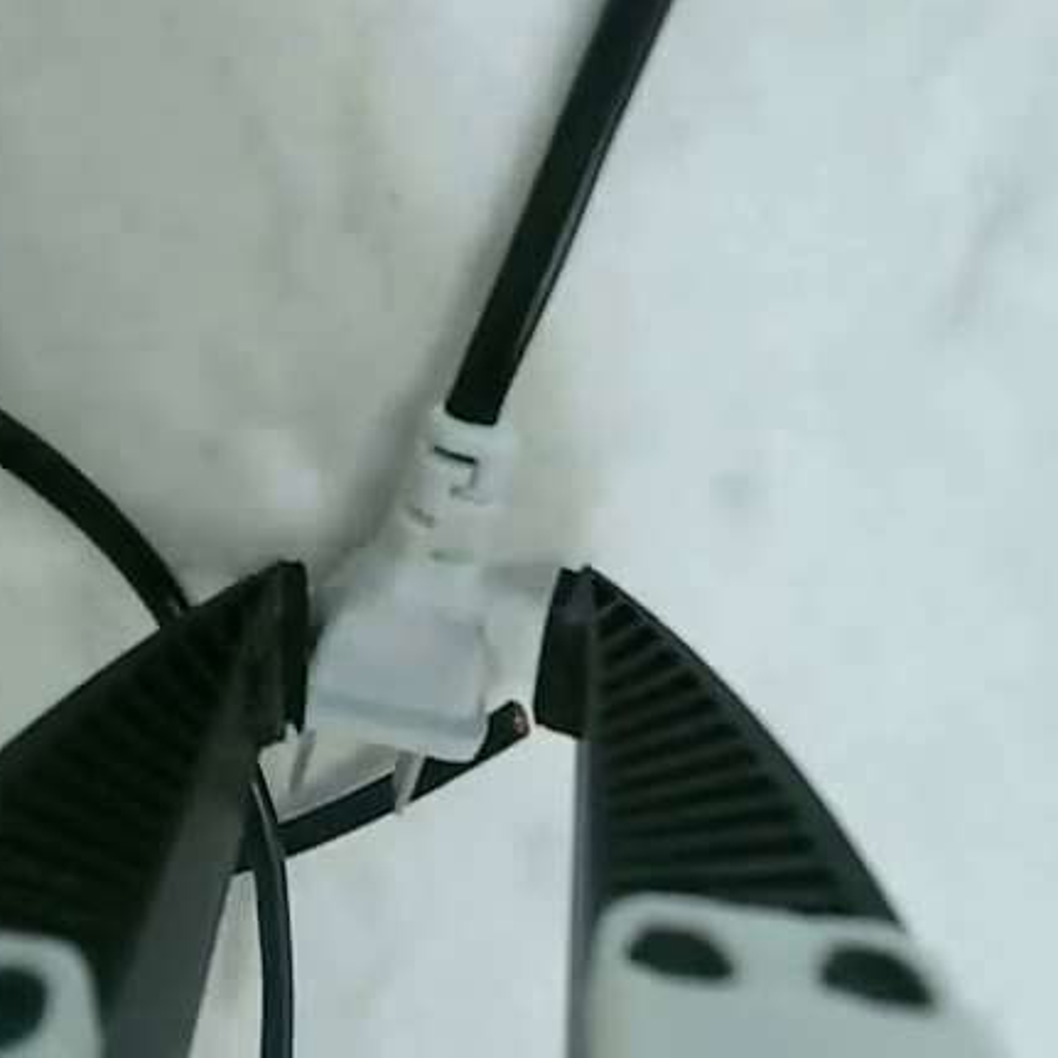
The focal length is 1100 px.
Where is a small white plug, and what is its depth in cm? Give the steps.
Pixel: (401, 671)
Edges: (317, 597), (483, 613)
Span in pixels = √((483 − 317)² + (613 − 597)²) = 167 px
True span ≈ 1.9 cm
Distance = focal length × true span ÷ span in pixels = 1100 × 1.9 ÷ 167 = 12.5 cm
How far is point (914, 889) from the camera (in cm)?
15.2
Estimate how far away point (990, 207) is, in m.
0.104
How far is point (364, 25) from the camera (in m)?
0.095
